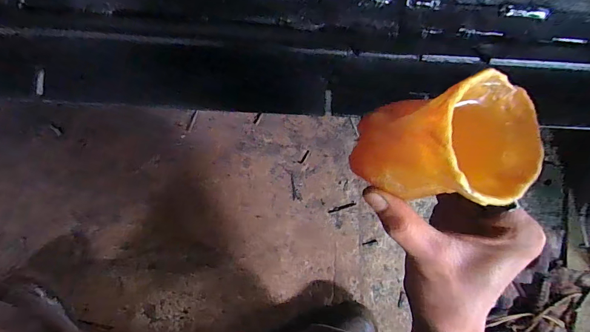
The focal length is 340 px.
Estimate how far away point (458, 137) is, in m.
0.148
